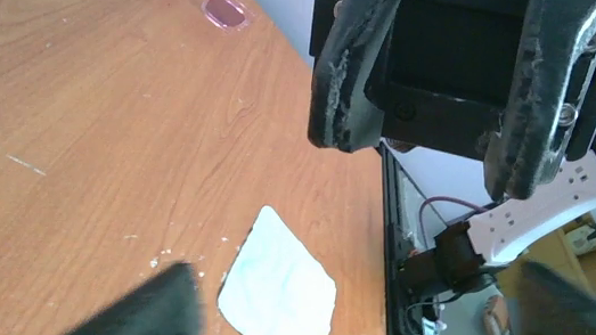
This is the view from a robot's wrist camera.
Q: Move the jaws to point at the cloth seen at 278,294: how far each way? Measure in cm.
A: left by 7.1; down by 24.7
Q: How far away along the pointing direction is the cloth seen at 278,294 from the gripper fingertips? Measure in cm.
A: 24.3
